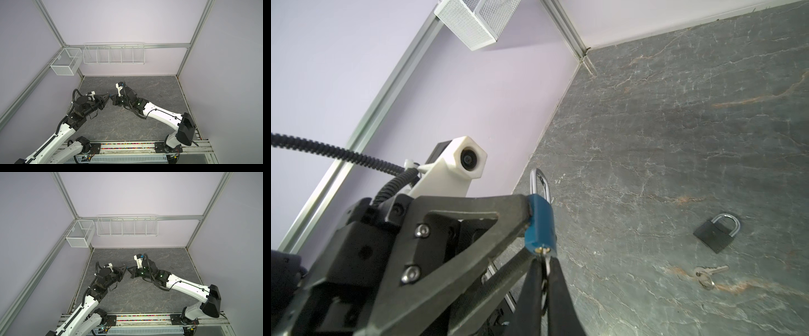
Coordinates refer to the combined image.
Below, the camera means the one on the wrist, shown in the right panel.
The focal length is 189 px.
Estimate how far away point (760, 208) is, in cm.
24.6
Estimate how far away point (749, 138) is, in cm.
28.1
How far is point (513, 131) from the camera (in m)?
0.61
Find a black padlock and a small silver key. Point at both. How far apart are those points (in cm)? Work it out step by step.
Black padlock: pixel (716, 234), depth ≈ 25.3 cm
Small silver key: pixel (545, 262), depth ≈ 9.0 cm
Offset in the image plane ≈ 23.7 cm
Depth offset = 25.3 - 9.0 = 16.3 cm
Distance = √(offset in the image plane² + depth offset²) = √(23.7² + 16.3²) = 28.8 cm
